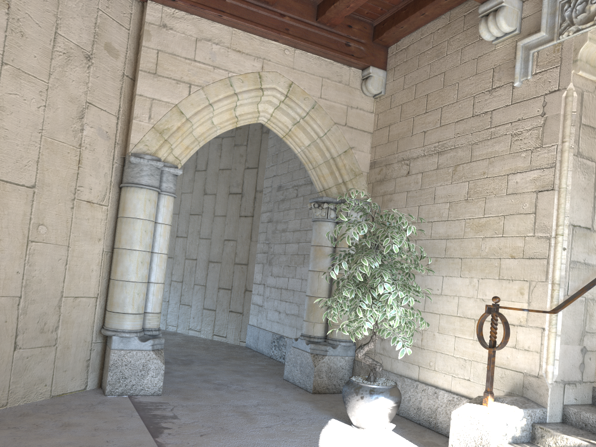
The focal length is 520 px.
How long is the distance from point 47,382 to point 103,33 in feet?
8.05

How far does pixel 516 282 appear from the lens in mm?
3173

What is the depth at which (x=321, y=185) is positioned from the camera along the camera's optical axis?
4.77 meters

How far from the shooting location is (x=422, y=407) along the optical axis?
3.75m

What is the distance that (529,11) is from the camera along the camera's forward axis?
334 centimetres

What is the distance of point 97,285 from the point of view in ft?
12.5

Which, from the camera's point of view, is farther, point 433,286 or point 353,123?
point 353,123

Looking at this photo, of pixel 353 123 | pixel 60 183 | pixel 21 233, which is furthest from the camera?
pixel 353 123

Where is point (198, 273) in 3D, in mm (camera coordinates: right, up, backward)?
(-1463, -377, -7557)

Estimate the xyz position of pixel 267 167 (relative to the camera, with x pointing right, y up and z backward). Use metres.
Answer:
(-0.41, 1.09, -7.00)

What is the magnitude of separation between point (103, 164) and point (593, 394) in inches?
140

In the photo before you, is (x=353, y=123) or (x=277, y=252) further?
(x=277, y=252)

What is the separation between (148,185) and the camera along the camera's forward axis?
3.81 m

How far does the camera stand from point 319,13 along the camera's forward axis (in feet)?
14.3

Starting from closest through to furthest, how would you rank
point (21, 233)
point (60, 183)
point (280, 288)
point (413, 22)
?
point (21, 233)
point (60, 183)
point (413, 22)
point (280, 288)

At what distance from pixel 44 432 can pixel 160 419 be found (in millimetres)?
679

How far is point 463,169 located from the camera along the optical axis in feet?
12.1

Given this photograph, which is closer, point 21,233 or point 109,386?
point 21,233

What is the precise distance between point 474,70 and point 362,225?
4.80 ft

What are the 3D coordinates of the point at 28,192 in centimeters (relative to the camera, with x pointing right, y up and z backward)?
(-167, 34, -319)

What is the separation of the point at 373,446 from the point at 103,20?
342cm

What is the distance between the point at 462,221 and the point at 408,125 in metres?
1.11

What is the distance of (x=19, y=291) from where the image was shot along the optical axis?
10.4 feet
